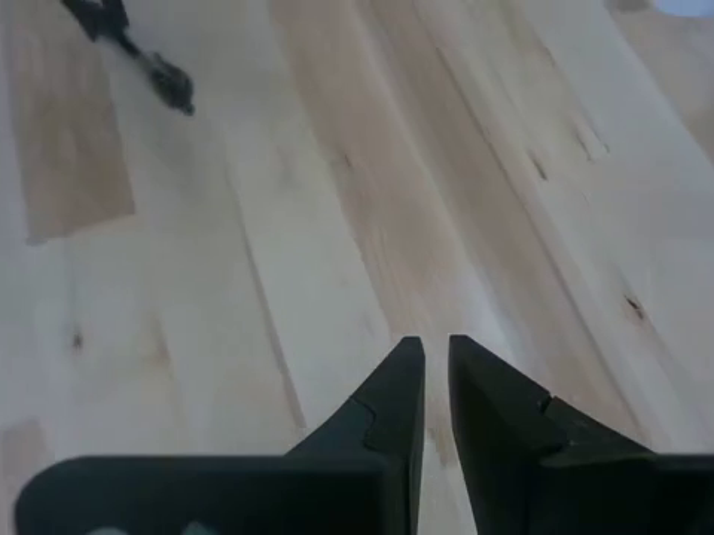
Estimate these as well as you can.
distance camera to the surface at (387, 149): 228 millimetres.
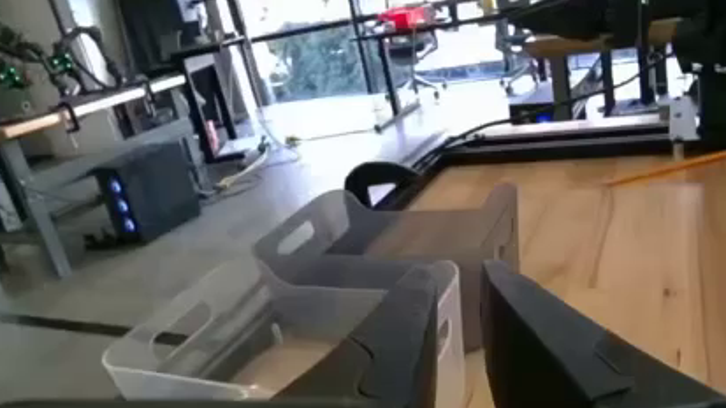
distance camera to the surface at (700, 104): 645 millimetres.
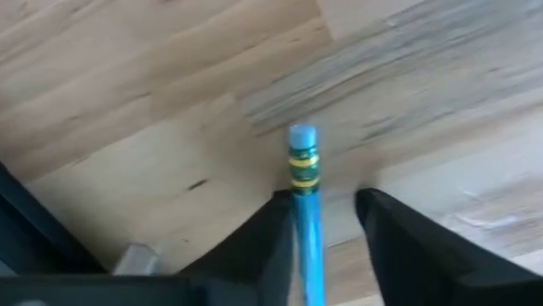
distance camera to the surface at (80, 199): 101 millimetres.
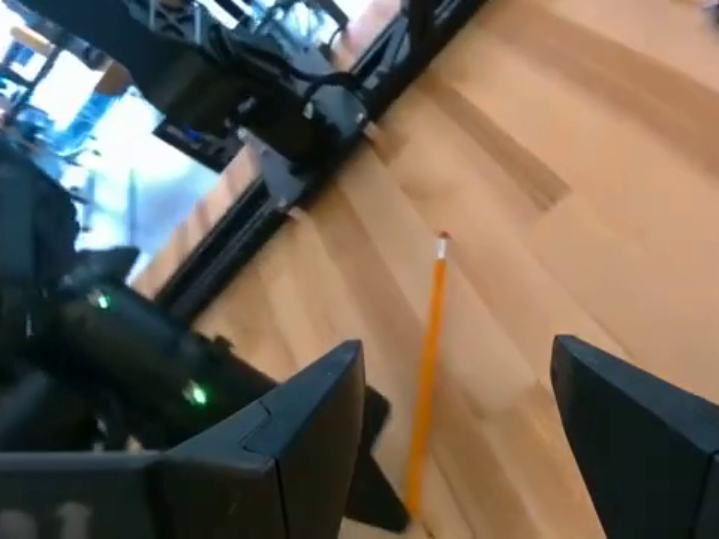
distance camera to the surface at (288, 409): 73 millimetres.
